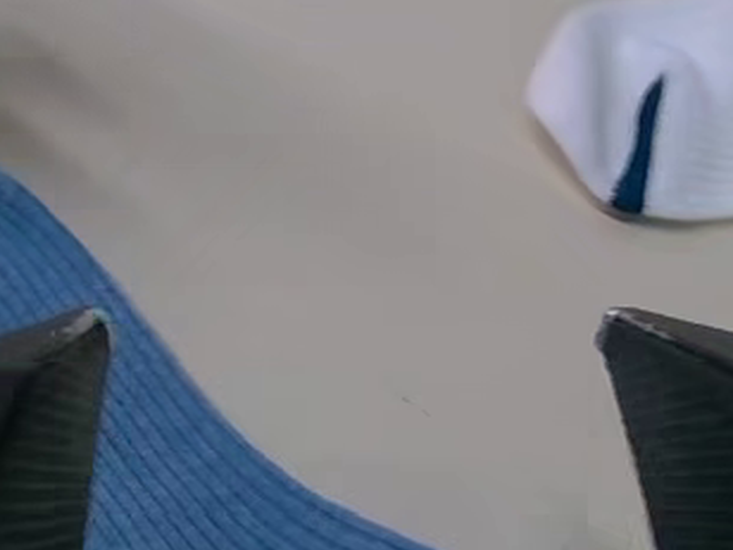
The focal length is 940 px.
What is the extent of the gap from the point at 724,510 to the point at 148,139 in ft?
0.651

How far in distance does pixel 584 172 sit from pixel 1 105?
16.3 centimetres

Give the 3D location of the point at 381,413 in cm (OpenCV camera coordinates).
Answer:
(0.3, 2.8, 19.0)

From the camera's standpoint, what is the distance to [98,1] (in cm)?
29.2

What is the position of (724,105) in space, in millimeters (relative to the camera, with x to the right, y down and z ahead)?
(89, -43, 240)

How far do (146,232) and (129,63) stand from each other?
0.071m

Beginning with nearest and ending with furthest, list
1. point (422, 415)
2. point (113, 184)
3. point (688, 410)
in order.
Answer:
point (688, 410) → point (422, 415) → point (113, 184)

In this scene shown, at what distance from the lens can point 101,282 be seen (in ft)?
0.683

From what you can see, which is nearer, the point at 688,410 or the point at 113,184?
the point at 688,410

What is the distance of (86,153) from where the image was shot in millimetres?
246

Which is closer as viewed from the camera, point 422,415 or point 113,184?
point 422,415

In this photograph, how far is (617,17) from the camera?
0.875 ft

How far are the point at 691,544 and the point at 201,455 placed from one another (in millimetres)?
111

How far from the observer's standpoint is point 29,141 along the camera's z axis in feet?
0.820

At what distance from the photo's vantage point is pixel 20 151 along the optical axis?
9.76 inches

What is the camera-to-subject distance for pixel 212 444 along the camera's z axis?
181 mm

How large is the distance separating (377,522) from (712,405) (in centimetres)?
10.0

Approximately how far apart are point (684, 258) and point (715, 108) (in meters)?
0.047

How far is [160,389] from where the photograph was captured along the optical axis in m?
0.190

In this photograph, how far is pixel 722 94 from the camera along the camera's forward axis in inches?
9.54

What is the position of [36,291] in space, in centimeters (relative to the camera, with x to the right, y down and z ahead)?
(-7.5, 0.4, 20.5)

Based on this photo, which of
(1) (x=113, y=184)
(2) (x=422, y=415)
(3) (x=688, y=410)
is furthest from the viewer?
(1) (x=113, y=184)
